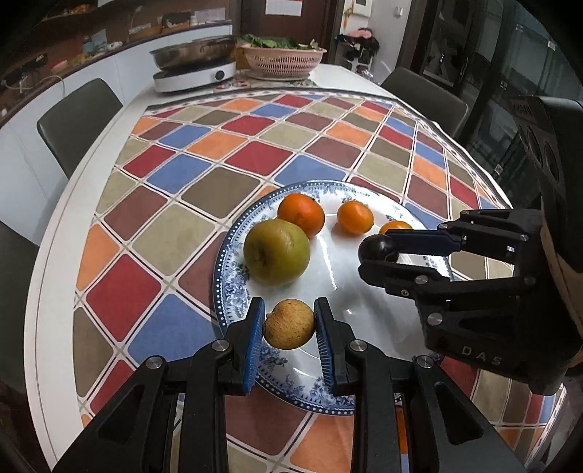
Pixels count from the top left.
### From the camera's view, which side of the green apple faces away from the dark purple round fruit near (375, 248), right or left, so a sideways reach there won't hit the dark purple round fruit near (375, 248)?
Left

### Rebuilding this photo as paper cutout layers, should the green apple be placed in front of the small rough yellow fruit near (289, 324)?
No

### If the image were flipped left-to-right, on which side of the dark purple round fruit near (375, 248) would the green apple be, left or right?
Right

